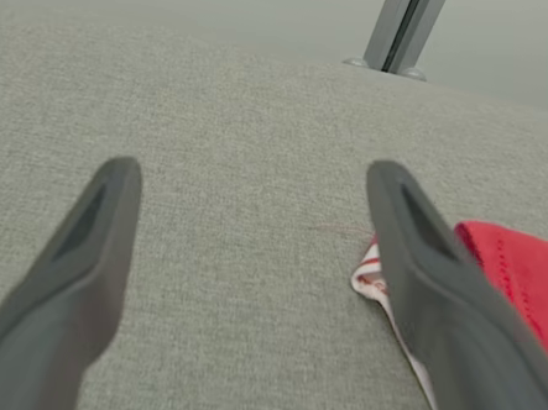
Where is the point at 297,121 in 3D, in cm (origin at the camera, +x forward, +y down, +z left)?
(33.8, -4.8, -1.4)

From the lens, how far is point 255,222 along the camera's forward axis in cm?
26.2

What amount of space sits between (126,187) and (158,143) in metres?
0.197

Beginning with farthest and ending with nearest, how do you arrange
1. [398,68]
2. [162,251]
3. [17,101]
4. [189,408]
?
[398,68]
[17,101]
[162,251]
[189,408]

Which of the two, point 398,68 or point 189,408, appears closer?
point 189,408

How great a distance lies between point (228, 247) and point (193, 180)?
4.2cm

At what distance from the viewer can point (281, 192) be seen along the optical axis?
0.282 metres

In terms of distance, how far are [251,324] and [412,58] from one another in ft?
1.965

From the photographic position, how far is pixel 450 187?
1.049ft

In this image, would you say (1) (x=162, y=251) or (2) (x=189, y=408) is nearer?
(2) (x=189, y=408)

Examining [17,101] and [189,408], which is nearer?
[189,408]

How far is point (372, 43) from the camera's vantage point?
2.370 ft

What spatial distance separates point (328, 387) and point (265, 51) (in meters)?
0.264

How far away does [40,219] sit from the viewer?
23.4 centimetres

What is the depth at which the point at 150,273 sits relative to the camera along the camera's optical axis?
0.745 ft

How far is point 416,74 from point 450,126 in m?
0.382

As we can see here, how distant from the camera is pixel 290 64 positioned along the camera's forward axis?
40.5 cm

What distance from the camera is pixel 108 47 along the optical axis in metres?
0.367

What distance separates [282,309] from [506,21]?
61.8cm

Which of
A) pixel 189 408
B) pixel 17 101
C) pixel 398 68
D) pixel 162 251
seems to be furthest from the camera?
pixel 398 68

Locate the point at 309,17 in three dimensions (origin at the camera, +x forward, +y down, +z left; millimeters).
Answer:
(695, -223, -44)

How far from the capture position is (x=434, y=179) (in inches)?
12.59

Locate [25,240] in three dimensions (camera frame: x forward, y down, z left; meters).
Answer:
(0.225, 0.012, 0.091)
